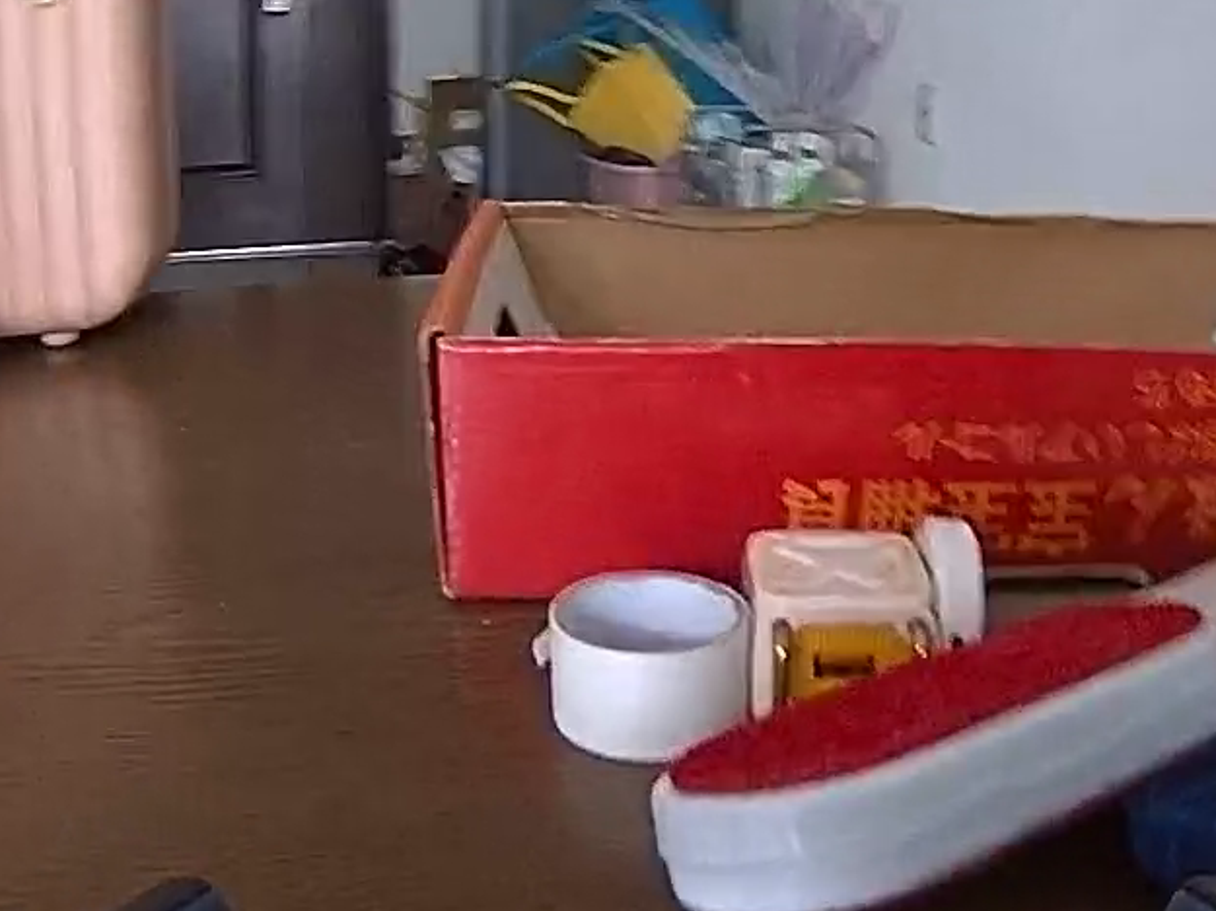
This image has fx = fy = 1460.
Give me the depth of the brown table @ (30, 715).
12.2 inches
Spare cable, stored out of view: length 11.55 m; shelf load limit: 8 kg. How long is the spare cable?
The spare cable is 11.55 m long.
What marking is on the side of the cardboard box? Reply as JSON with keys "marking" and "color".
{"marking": "printed characters", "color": "orange"}
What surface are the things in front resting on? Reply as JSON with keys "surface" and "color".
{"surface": "table", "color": "brown"}
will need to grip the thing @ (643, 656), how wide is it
1.7 inches
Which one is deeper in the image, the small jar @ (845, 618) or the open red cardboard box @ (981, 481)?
The open red cardboard box
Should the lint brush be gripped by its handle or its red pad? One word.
Handle
